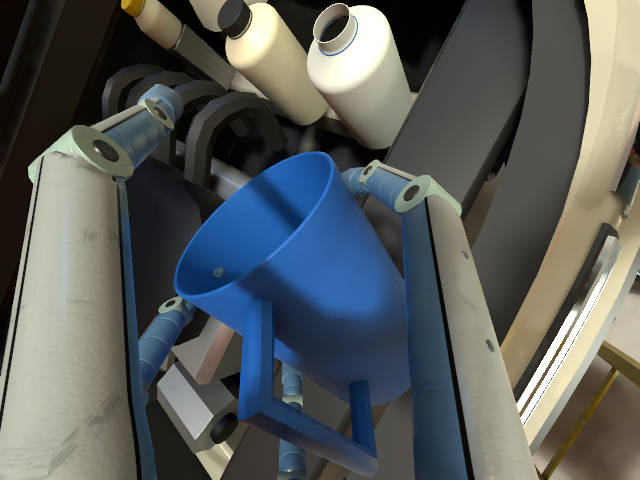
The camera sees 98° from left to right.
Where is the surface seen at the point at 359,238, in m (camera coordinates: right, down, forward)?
(0.018, -0.001, 0.129)

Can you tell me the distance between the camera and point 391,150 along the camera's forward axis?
0.358 meters

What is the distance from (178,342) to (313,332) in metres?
0.439

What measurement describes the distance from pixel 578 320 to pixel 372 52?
1.338 ft

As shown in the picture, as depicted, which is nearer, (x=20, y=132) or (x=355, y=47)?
(x=355, y=47)

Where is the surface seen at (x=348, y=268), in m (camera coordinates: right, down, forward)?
(0.013, 0.013, 0.122)

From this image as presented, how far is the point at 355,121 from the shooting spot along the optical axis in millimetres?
492

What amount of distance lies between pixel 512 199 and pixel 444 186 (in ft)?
0.224

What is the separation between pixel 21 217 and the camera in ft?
2.383

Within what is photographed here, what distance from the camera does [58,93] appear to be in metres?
0.678

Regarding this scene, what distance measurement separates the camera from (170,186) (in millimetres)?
453

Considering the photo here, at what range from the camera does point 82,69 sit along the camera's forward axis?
0.692 meters

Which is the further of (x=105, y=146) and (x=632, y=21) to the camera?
(x=632, y=21)

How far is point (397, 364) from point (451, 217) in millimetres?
122

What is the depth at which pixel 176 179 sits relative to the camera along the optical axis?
0.476 m

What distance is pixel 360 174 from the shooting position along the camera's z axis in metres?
0.133

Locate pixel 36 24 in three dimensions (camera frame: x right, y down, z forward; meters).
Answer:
(-0.650, -0.494, 0.636)

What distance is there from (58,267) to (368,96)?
462 millimetres

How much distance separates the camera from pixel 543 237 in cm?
26.0

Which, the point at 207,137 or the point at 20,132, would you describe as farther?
the point at 20,132

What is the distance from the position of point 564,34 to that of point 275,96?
0.471 m

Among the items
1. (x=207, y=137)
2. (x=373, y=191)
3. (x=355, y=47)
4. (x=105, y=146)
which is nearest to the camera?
(x=105, y=146)

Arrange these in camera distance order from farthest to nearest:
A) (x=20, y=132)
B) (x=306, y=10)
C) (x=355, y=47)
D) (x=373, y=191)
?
(x=20, y=132)
(x=306, y=10)
(x=355, y=47)
(x=373, y=191)
